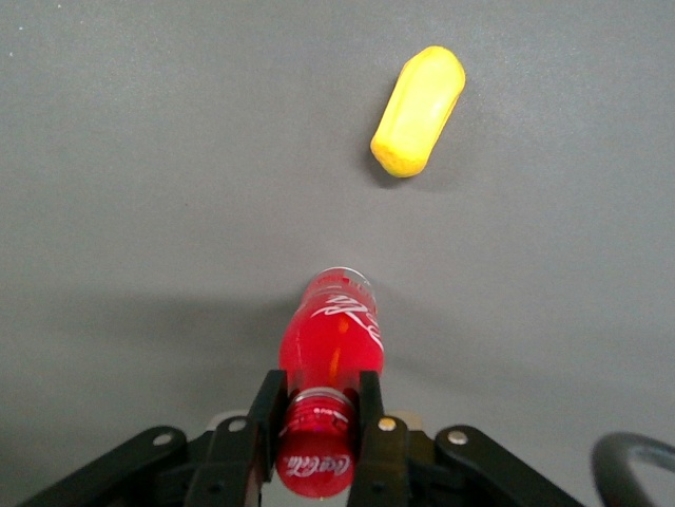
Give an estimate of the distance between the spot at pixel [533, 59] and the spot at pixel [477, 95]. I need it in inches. 1.8 inches.
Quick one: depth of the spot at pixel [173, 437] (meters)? 0.105 meters.
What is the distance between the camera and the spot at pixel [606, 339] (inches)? 12.3 inches.
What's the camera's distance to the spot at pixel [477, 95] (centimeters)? 28.5 centimeters.
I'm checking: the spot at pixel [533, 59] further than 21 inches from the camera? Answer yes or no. No.
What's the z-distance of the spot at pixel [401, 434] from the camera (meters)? 0.103 meters.
